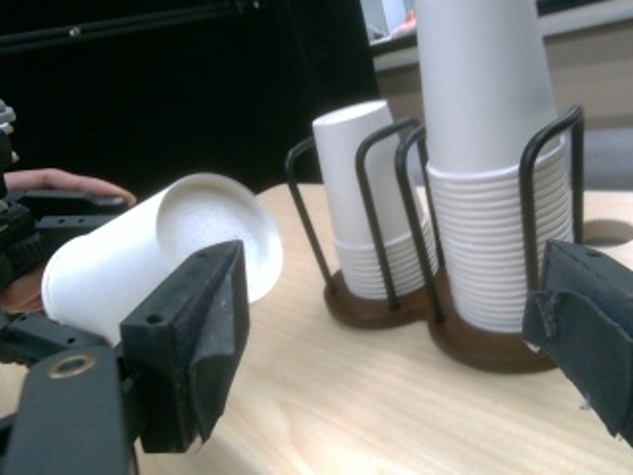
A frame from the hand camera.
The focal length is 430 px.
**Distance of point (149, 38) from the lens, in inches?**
~50.5in.

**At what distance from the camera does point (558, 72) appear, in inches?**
~53.2in.

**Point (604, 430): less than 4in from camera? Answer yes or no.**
No.

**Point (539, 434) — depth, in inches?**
~7.6in.

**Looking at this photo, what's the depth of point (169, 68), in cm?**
~132.7cm.

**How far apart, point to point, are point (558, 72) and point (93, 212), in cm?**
~152.9cm.

